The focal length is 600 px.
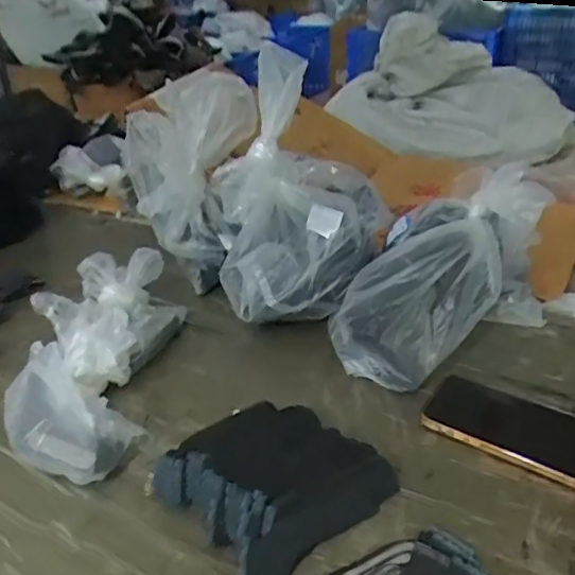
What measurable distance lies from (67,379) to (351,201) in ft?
1.150

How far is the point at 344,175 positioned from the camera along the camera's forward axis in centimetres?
65.2

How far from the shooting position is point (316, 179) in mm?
663

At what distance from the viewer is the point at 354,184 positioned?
0.681 metres

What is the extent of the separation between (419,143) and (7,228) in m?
0.751

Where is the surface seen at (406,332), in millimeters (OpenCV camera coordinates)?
(112, 42, 562)

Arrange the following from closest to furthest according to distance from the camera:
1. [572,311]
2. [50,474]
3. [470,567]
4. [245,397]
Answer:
[470,567]
[50,474]
[245,397]
[572,311]

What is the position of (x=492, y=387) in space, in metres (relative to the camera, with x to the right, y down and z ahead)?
(0.194, 0.095, 0.569)

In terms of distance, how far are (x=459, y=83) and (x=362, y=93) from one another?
7.45 inches

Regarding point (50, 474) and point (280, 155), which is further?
point (280, 155)

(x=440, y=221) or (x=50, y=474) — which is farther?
(x=440, y=221)

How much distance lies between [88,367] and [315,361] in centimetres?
22.6

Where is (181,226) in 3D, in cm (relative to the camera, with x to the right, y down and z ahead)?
(-12.5, -7.2, 71.0)

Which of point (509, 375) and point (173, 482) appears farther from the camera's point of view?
point (509, 375)

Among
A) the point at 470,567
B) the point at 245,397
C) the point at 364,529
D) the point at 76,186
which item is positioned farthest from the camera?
the point at 76,186

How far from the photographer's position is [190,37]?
237.0 centimetres

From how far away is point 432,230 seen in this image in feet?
2.055

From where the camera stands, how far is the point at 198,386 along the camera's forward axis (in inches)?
23.93

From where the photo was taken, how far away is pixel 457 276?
600 millimetres

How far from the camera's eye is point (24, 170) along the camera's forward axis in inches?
46.65

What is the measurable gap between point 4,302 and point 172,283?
0.683ft

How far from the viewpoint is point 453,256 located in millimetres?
592

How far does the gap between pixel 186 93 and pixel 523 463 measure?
0.522m
